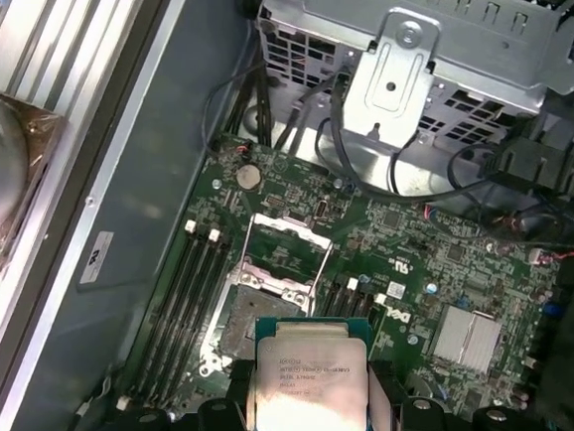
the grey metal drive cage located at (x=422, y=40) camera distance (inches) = 10
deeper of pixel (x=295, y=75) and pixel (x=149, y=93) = pixel (x=295, y=75)
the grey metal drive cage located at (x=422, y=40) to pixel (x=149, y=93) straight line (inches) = 7
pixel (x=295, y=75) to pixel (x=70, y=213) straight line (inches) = 9
